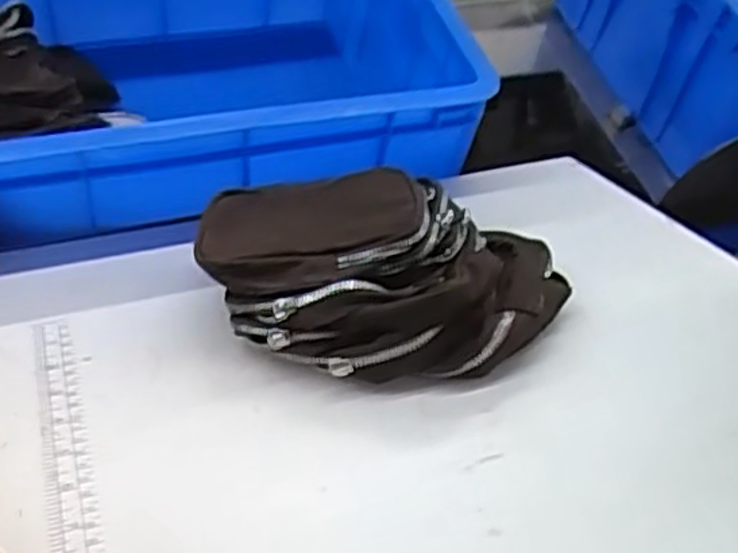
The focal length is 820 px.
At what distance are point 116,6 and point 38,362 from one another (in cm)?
50.0

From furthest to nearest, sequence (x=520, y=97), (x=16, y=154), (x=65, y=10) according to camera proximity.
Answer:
(x=520, y=97)
(x=65, y=10)
(x=16, y=154)

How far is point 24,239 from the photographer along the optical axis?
58.2 centimetres

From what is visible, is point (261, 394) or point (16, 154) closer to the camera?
point (261, 394)

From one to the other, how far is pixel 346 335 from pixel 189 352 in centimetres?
10.2

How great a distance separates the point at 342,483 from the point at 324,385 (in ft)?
0.177

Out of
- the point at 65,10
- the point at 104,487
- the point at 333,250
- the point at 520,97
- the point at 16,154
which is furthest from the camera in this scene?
the point at 520,97

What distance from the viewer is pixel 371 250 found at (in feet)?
1.482

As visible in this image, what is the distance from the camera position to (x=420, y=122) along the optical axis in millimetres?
632

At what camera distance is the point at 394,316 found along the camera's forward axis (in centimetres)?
42.1

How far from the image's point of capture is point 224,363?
0.462 meters

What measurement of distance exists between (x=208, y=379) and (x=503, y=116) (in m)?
0.629

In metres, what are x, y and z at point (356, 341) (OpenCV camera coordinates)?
(-0.006, 0.034, 0.429)

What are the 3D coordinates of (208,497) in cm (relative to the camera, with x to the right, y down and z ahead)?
(-7.9, 10.9, 40.6)

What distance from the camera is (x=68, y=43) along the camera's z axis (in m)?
0.857

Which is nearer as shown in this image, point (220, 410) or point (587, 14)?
point (220, 410)

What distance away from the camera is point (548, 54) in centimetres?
106.7

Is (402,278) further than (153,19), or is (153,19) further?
(153,19)

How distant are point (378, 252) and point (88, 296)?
198mm

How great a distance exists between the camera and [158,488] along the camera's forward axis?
1.331 ft

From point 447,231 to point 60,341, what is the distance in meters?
0.234

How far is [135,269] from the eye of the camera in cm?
55.2

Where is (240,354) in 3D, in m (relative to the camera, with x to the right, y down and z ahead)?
(-0.072, 0.044, 0.464)
